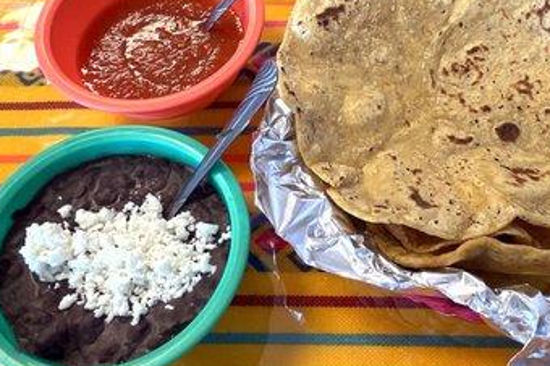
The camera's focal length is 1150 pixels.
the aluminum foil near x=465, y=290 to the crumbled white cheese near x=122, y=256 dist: 14.8 cm
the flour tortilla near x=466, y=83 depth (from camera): 54.3 cm
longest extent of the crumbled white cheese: 8.9 cm
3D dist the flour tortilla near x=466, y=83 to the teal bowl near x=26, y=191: 20.9 cm
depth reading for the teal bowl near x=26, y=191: 52.4 cm
